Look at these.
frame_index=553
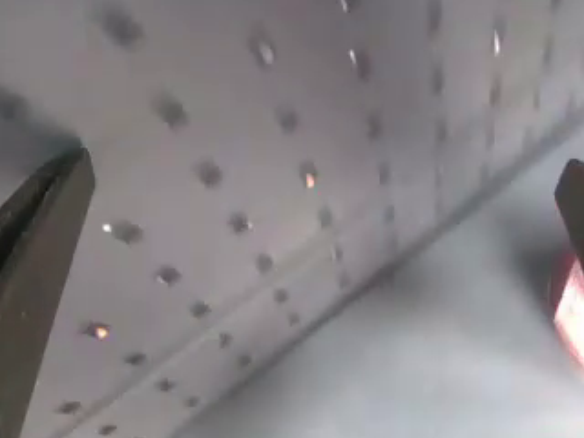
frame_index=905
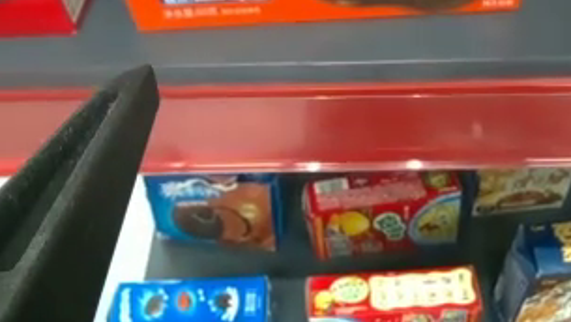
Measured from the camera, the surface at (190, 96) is 23.4 cm away.
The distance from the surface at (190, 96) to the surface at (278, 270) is 36.6 cm.
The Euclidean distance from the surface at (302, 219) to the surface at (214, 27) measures 36.0 cm.
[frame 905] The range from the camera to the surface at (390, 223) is 54.0 cm.
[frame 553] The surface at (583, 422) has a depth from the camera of 20.8 cm.
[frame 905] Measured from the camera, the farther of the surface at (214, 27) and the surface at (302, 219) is the surface at (302, 219).
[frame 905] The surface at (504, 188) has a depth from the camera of 56.0 cm.
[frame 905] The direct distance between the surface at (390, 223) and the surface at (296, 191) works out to 9.9 cm.
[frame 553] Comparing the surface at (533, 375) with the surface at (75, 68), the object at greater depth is the surface at (533, 375).
